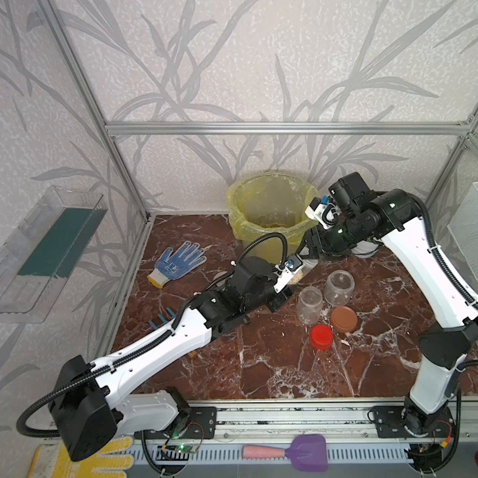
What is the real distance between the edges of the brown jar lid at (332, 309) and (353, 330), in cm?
8.7
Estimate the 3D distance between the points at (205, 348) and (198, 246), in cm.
39.6
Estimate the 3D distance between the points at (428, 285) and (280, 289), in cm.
29.7
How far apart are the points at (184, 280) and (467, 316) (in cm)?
84.6
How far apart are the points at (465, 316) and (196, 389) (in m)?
0.686
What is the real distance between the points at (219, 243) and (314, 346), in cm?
51.9
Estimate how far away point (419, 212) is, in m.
0.498
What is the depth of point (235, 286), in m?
0.564
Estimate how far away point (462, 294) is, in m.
0.454
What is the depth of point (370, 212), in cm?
49.6
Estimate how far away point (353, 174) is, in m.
0.569
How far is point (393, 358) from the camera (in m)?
0.862
